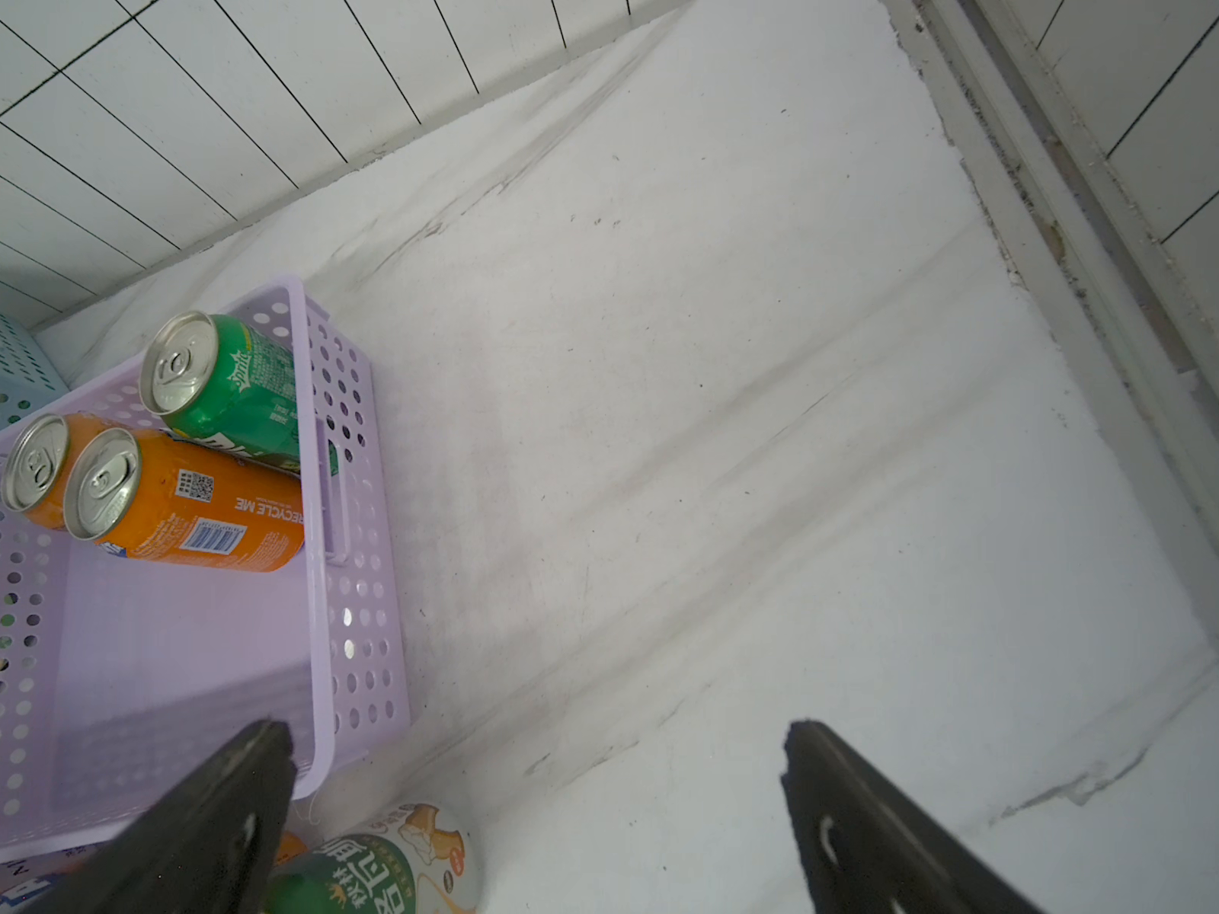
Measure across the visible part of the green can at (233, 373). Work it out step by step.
Physical span ~ 6.3 cm
Opposite edges: (211, 446), (248, 326)
Span in pixels = sqrt((248 - 211)**2 + (446 - 326)**2) = 126 px
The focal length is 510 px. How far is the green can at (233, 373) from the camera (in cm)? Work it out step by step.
Depth = focal length * physical span / span in pixels = 510 * 6.3 / 126 = 25.5 cm
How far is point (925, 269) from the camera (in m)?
0.259
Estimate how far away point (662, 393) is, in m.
0.289
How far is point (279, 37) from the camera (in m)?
0.381
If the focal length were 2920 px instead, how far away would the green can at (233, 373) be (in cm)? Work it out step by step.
Depth = focal length * physical span / span in pixels = 2920 * 6.3 / 126 = 146.0 cm
